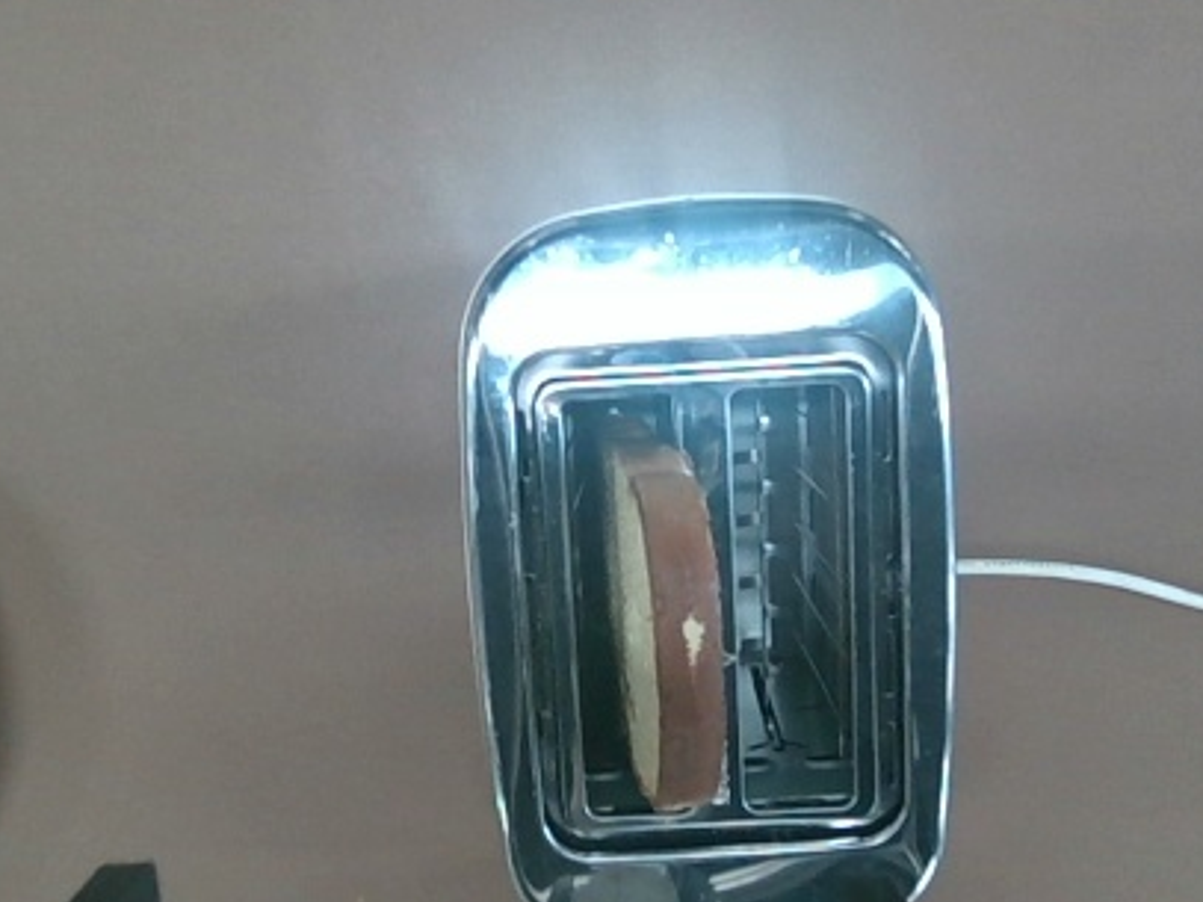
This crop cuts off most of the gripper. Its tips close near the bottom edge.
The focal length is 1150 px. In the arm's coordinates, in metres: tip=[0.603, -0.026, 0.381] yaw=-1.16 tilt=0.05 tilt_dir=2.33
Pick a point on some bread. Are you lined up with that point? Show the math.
Bread: pixel (666, 625)
Where the gripper would land: (579, 580)
Offset right in the picture ~ 0.026 m
Offset up in the picture ~ 0.001 m
Picture right, in the arm's axes = (cos(yaw), sin(yaw)) = (cos(-1.16), sin(-1.16)) = (0.399, -0.917)
Picture up, in the arm's axes = (-sin(yaw), cos(yaw)) = (0.917, 0.399)
Move = offset right * picture right + offset up * picture up = 0.026 * (0.399, -0.917) + 0.001 * (0.917, 0.399) = (0.011, -0.023) m
Goal = tip + move = (0.603, -0.026) + (0.011, -0.023) = (0.614, -0.049) m
Distance to move = sqrt(0.011**2 + (-0.023)**2) = 0.025 m
Lined up (within 0.02 m)? 0.025 >= 0.02, so no
